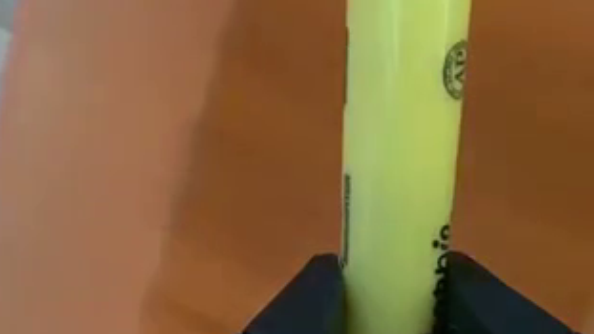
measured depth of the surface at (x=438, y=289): 9.1 cm
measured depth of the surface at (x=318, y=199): 15.6 cm
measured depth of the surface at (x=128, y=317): 17.5 cm
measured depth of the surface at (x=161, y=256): 16.8 cm
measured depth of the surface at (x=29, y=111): 16.6 cm
